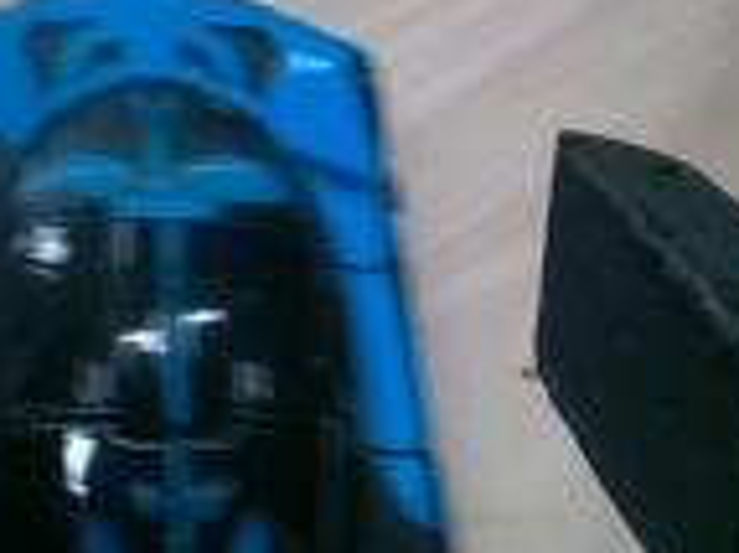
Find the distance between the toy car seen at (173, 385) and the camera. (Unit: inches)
4.7
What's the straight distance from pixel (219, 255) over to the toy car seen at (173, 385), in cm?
1.9
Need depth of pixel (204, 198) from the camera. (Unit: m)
0.138
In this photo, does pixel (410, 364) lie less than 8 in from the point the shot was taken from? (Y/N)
Y
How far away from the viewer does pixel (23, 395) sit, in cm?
10.3
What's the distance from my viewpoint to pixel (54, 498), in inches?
4.0
